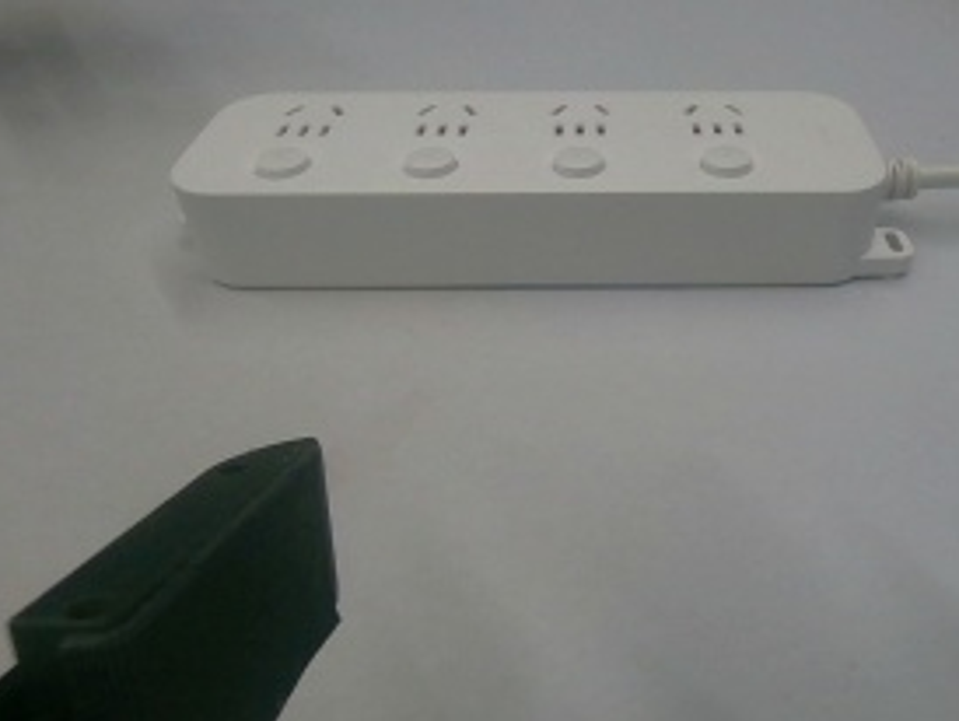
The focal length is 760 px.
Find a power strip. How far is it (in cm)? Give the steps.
Position in the image: (351, 190)
Edges: (176, 189), (887, 189)
Size in pixels = 887 - 176 = 711 px
True size ~ 19.4 cm
Distance = focal length * true size / size in pixels = 760 * 19.4 / 711 = 20.7 cm
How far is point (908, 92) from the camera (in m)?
0.326
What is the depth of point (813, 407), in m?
0.192
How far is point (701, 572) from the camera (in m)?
0.158
